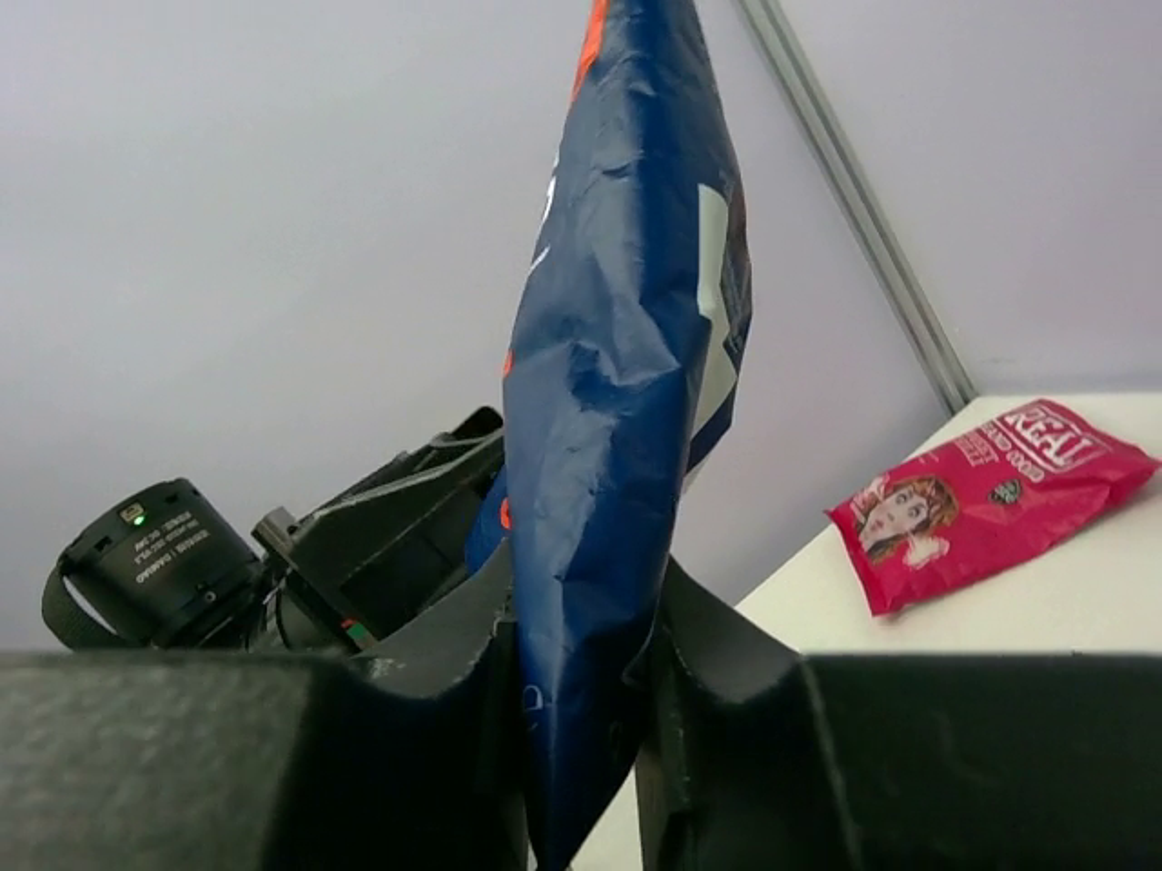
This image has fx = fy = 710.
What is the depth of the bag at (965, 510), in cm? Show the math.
Real span ≈ 24.6 cm
Endpoints: (853, 566), (1114, 438)
Span in pixels = √((1114 − 853)² + (566 − 438)²) = 291 px
Distance = focal length × real span ÷ span in pixels = 710 × 24.6 ÷ 291 = 60.0 cm
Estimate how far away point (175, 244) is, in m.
0.638
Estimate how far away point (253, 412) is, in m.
0.667
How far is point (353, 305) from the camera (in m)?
0.691
